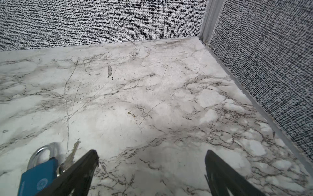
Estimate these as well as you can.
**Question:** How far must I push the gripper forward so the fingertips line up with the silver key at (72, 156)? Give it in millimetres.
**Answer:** 44 mm forward.

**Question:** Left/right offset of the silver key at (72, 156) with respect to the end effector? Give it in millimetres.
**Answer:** About 115 mm to the left.

